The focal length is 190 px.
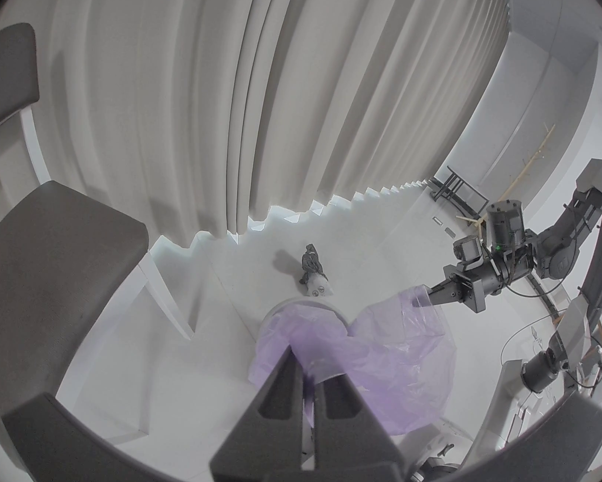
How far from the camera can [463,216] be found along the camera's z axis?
205.5cm

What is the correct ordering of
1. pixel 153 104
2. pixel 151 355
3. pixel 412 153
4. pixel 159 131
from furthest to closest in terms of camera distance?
pixel 412 153 → pixel 151 355 → pixel 159 131 → pixel 153 104

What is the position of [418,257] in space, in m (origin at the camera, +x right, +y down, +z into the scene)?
(0.759, 0.102, 1.112)

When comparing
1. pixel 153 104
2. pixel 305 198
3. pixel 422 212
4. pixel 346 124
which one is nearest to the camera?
pixel 153 104

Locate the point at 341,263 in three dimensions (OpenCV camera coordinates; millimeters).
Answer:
(192, 104, 890)

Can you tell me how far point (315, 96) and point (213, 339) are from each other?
906 millimetres

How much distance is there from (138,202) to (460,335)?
1.521 meters

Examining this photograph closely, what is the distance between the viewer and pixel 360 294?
0.792m

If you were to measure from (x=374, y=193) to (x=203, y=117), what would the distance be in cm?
142.5

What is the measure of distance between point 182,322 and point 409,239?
53.07 inches

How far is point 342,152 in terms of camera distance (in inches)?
34.86

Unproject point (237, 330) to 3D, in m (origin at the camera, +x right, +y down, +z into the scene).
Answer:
(-0.204, 0.282, 0.558)

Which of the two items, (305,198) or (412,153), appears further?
(412,153)

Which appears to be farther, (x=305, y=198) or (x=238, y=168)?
(x=305, y=198)

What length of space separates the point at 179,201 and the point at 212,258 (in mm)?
270

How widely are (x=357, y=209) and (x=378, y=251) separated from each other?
37.3cm

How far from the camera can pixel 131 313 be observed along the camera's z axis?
0.468 meters

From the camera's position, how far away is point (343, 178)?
113.6 centimetres

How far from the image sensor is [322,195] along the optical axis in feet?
3.501

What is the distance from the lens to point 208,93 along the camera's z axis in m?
0.388

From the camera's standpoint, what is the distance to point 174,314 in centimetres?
35.9

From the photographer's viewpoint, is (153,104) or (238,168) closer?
(153,104)

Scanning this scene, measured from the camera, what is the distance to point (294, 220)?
100.7 centimetres
